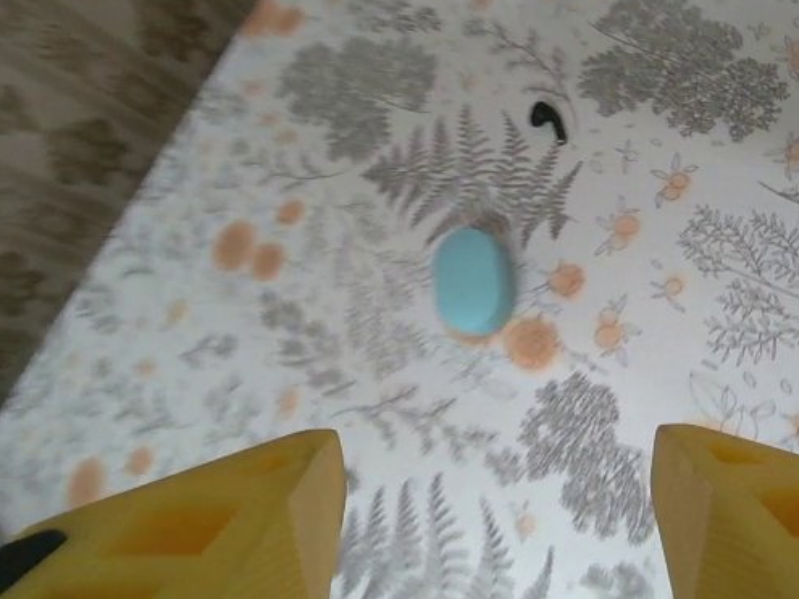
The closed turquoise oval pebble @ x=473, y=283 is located 25.2 cm from the end effector's fingertips.
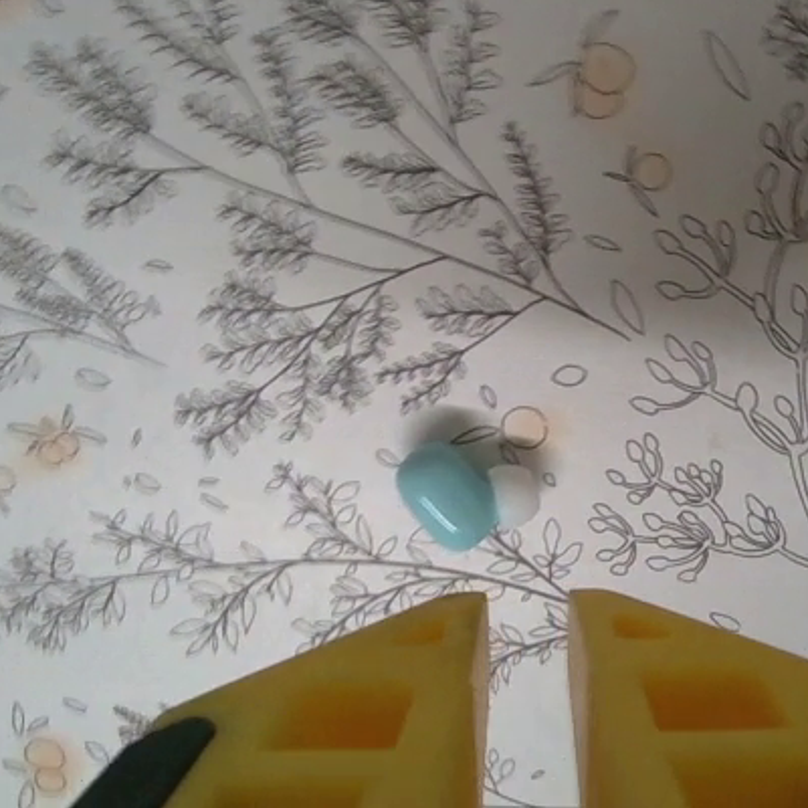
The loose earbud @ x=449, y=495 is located 5.7 cm from the end effector's fingertips.
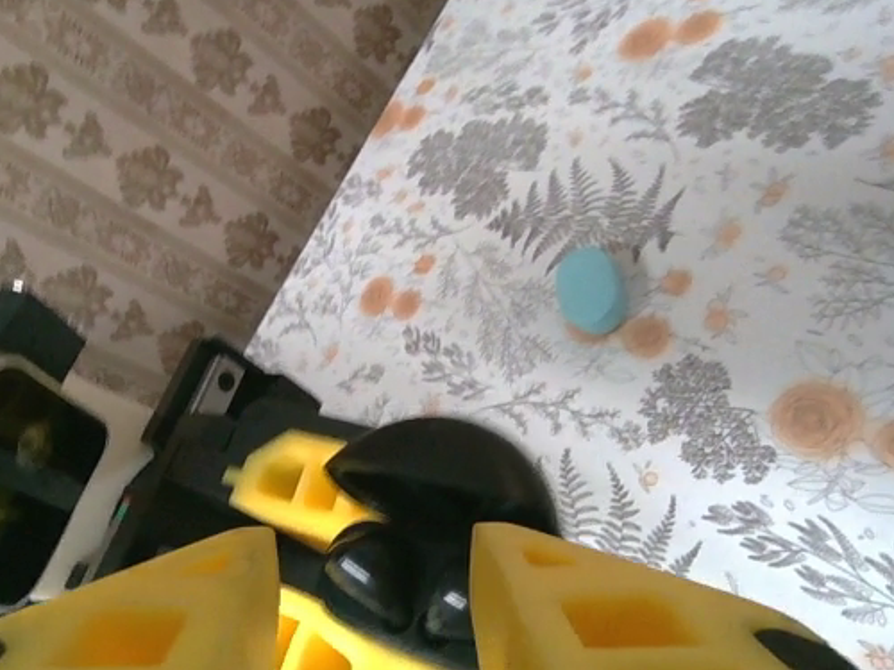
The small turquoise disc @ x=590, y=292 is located 39.3 cm from the end effector's fingertips.
